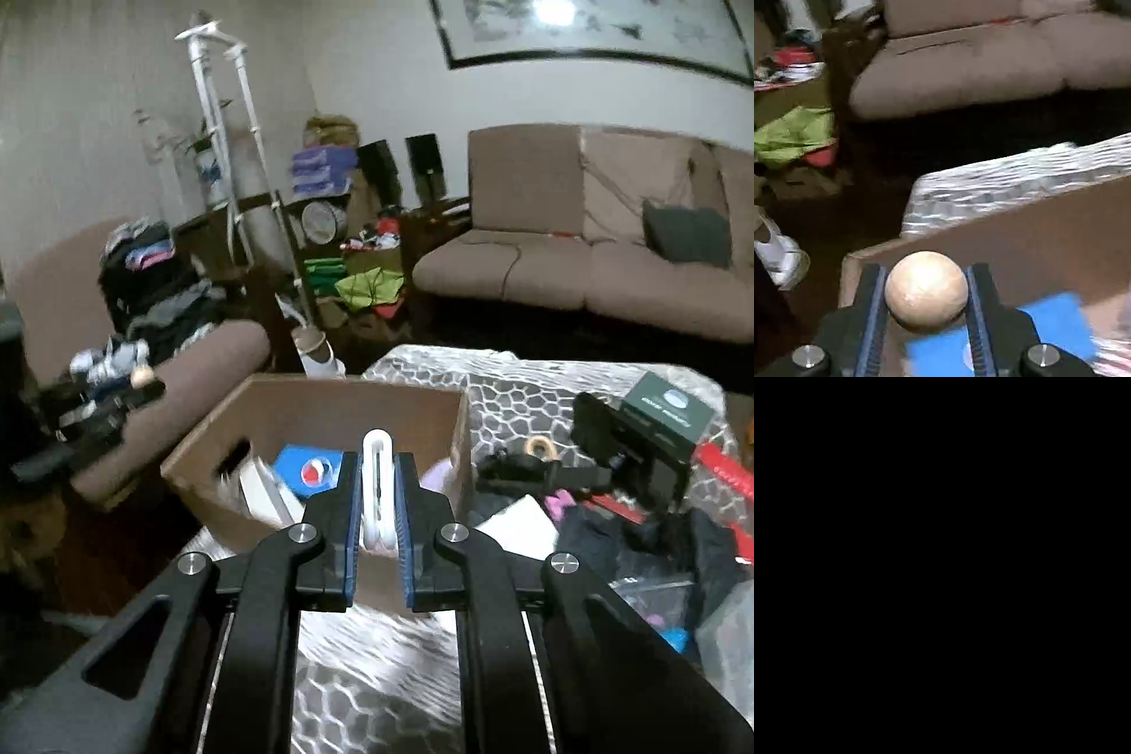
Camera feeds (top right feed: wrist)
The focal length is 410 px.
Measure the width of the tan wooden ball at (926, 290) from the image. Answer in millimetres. 23 mm
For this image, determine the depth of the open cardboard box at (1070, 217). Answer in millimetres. 329 mm
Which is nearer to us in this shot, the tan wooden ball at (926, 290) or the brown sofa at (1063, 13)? the tan wooden ball
